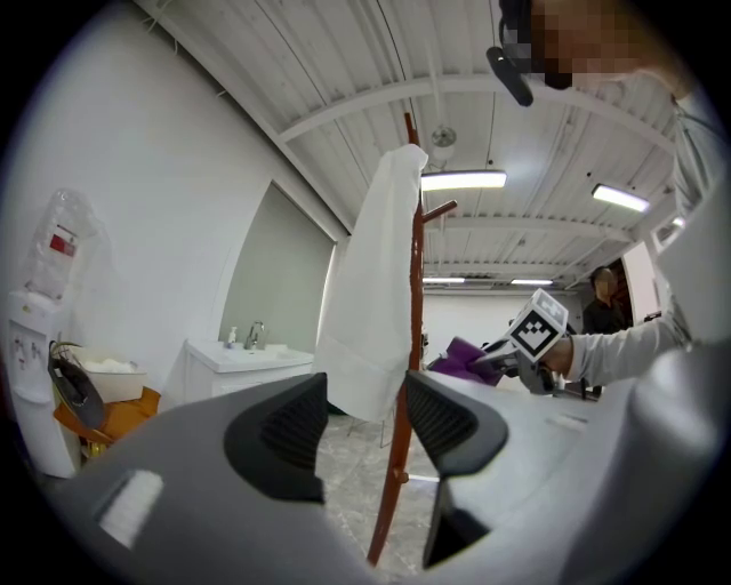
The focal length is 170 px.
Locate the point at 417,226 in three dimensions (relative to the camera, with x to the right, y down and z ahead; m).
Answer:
(0.104, -0.133, 0.341)

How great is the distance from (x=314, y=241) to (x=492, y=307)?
4.344 metres

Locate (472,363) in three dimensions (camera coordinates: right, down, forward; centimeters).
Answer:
(20.4, 14.5, 29.2)

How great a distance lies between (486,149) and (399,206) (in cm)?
190.3

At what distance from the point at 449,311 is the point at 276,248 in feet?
13.447

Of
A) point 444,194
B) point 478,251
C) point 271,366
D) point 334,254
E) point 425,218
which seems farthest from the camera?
point 478,251

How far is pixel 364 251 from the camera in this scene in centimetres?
30.0

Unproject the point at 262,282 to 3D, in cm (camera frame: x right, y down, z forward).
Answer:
(-101.6, -7.3, 150.2)

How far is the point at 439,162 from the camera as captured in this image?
1.301 metres

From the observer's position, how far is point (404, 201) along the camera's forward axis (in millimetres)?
291

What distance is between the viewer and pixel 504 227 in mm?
2021

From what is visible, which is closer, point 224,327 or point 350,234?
point 224,327

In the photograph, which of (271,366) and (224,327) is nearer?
(271,366)

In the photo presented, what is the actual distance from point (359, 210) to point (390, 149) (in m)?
1.092

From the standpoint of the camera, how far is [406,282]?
0.850ft

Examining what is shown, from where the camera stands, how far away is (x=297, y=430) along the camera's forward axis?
0.065 metres

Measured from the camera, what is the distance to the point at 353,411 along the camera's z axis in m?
0.229

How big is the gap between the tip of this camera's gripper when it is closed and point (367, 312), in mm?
153

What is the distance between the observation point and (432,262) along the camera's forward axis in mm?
3809

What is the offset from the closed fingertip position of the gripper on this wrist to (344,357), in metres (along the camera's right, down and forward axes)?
(-0.044, 0.050, 0.145)

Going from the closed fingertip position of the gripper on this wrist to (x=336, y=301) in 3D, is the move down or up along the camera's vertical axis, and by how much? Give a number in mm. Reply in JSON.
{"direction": "up", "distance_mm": 35}

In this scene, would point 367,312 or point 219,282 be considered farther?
point 219,282

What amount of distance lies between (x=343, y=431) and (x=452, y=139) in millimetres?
2803

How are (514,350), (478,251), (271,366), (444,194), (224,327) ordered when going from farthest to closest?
(478,251), (444,194), (224,327), (271,366), (514,350)

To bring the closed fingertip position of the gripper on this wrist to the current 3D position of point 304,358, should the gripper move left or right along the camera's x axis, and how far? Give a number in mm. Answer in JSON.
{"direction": "left", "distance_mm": 528}

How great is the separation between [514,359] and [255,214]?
187.3 cm

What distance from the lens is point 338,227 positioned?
8.919 ft
